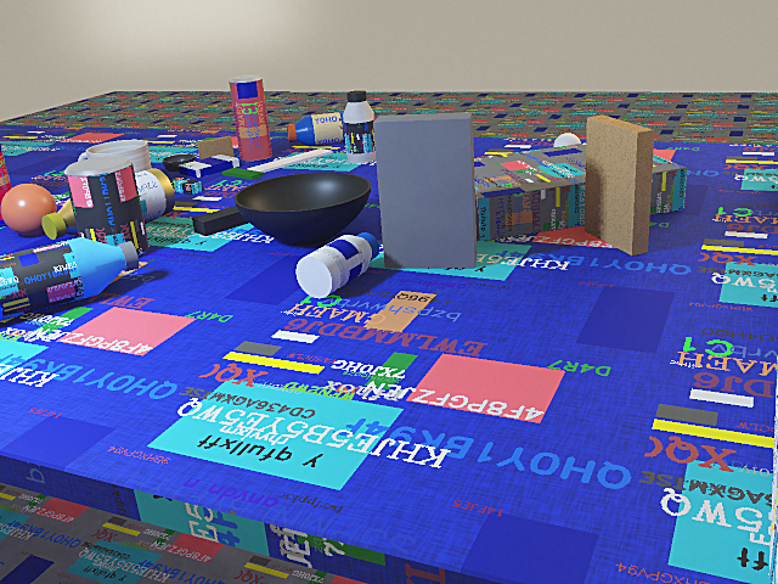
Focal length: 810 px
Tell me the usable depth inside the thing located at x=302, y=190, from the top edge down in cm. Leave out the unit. 5.0
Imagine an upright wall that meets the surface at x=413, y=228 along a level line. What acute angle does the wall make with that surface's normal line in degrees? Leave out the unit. 90
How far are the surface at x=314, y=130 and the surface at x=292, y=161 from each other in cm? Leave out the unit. 10.1
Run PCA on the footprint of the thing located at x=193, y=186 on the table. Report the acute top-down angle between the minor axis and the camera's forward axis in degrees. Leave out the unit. 39
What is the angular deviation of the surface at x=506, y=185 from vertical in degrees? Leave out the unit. 90
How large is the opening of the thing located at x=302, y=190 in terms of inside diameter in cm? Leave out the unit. 15.4
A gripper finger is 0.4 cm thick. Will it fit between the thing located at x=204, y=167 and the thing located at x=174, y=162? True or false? true
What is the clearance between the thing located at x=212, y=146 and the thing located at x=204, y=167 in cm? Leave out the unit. 1.3
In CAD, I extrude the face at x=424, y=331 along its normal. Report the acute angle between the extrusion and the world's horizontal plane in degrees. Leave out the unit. 90
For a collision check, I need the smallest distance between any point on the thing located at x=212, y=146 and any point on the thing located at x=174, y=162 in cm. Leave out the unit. 0.9
